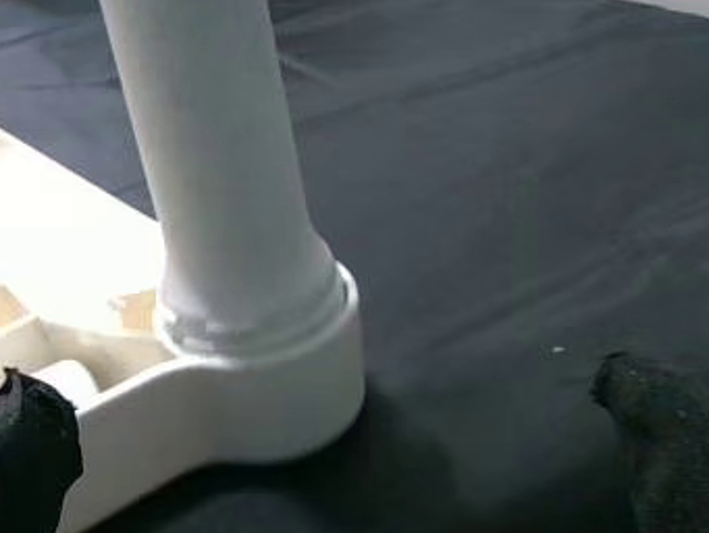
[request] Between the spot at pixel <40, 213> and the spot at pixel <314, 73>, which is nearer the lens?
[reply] the spot at pixel <40, 213>
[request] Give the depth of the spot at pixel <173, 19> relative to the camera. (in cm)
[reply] 16.8 cm
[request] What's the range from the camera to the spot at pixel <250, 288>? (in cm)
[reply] 19.8 cm
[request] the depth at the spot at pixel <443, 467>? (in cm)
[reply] 20.3 cm
